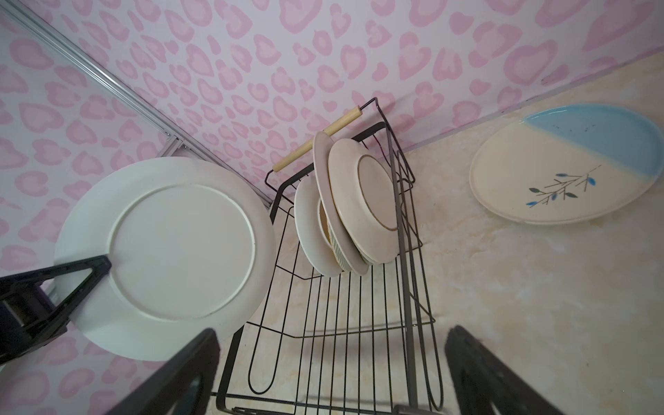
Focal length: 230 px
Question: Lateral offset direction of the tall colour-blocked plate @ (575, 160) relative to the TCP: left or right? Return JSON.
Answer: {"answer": "right"}

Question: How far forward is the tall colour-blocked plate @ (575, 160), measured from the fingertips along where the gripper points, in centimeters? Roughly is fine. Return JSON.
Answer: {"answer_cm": 26}

